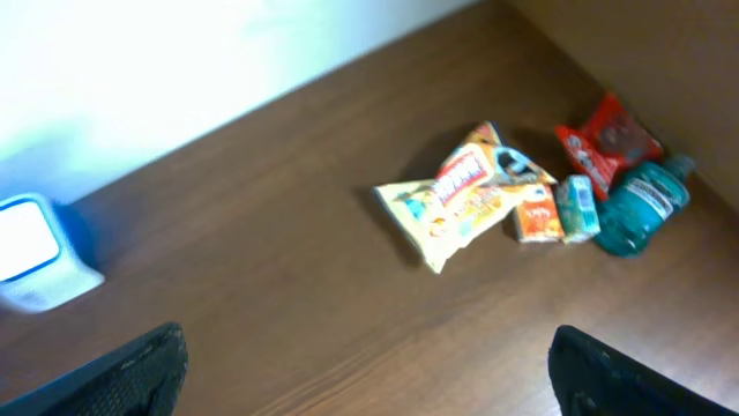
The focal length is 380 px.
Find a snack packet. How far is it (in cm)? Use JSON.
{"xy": [445, 208], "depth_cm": 47.9}
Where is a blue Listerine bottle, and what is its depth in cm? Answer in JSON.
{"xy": [650, 197], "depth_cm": 48.6}
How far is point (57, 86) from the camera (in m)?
0.408
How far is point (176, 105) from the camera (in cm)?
51.4
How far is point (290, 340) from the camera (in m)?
0.466
